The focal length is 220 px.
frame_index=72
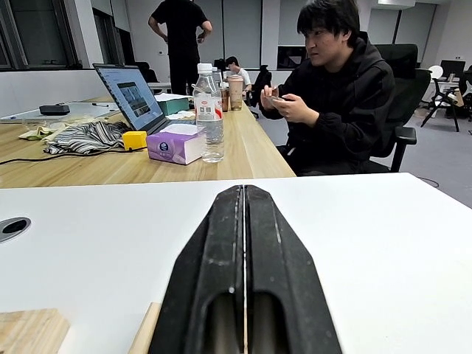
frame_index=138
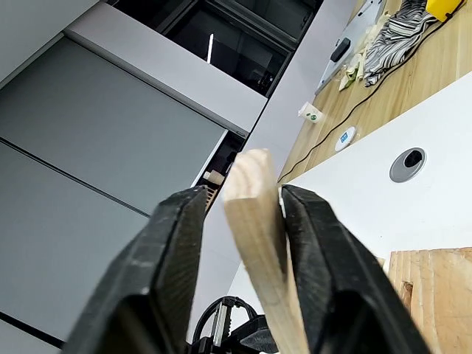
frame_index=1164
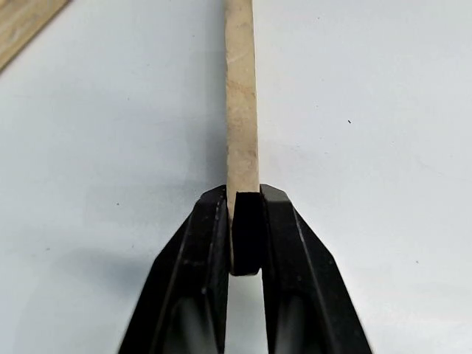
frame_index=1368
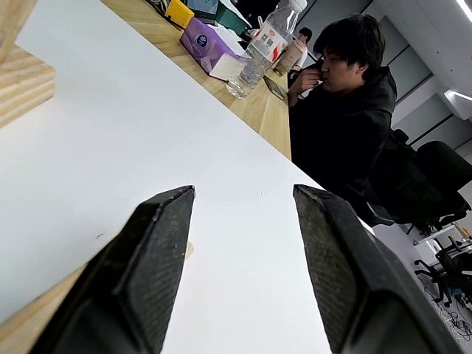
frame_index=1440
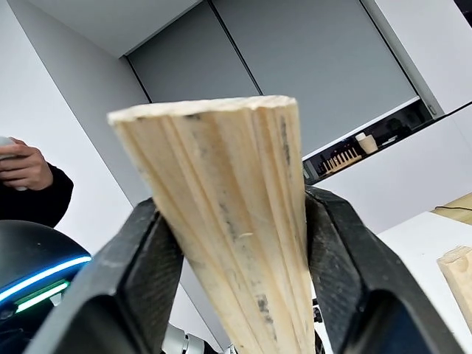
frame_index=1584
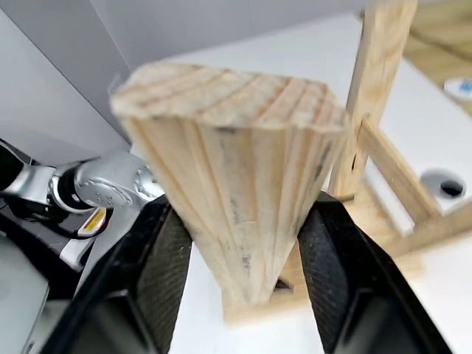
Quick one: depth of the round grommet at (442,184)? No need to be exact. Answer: roughly 346 mm
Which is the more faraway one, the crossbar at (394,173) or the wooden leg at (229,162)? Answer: the crossbar
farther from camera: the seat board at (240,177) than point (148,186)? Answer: no
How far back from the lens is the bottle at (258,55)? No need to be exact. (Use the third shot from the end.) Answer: roughly 465 mm
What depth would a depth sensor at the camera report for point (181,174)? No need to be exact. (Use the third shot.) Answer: roughly 113 mm
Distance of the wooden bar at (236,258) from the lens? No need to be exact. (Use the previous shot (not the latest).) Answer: roughly 72 mm
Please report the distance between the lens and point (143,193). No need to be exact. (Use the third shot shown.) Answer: roughly 111 mm
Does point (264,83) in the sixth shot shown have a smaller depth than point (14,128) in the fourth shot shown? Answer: yes
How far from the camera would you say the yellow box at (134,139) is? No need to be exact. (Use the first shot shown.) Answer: roughly 647 mm
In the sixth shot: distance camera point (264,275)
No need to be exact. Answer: roughly 107 mm
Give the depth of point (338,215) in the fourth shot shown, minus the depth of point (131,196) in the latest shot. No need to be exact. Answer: -181 mm
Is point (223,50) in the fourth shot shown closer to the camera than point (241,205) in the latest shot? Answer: no
